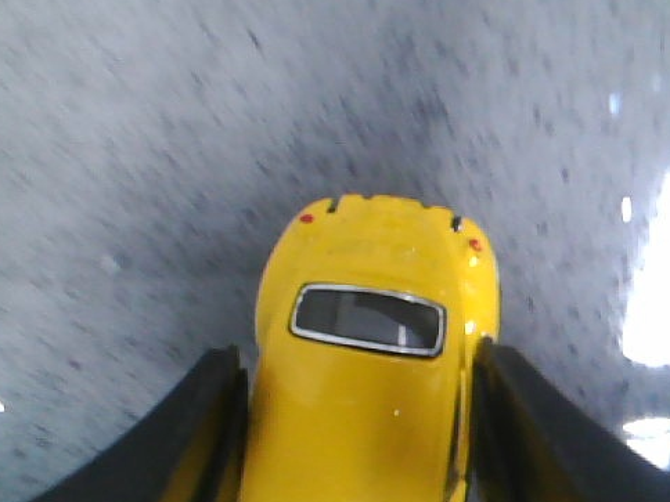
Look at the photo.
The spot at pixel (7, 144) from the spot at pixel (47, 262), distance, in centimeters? They're about 3.6 cm apart.
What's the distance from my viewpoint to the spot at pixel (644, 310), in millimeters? The depth is 160 mm.
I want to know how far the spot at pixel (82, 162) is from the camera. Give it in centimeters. Approximately 19.4 cm.
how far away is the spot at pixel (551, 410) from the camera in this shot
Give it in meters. Approximately 0.092 m.
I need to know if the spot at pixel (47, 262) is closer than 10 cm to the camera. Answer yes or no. no
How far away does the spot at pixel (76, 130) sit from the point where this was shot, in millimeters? Estimated at 195 mm.
